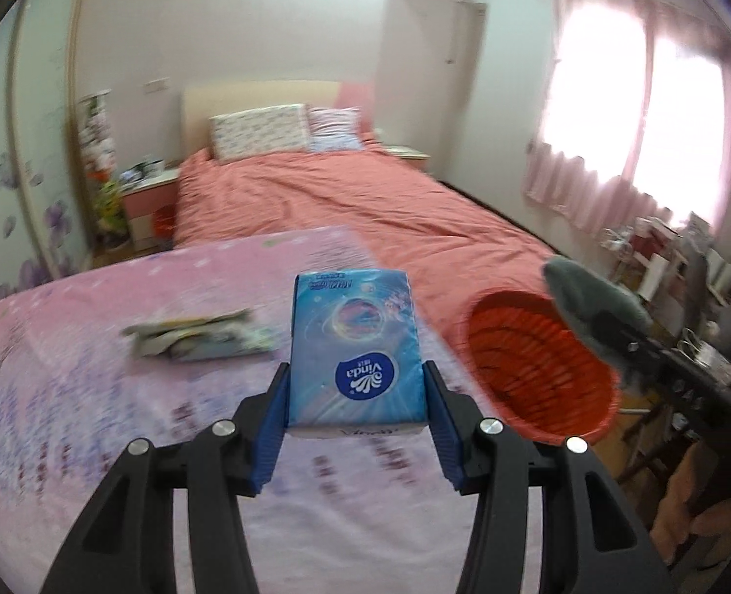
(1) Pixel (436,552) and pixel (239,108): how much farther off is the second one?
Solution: roughly 146 centimeters
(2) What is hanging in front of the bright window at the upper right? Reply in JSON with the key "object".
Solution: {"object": "curtains"}
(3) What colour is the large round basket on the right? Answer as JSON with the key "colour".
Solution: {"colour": "red"}
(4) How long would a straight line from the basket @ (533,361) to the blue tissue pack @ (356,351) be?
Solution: roughly 47 centimeters
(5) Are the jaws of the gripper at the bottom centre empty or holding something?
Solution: Holding something
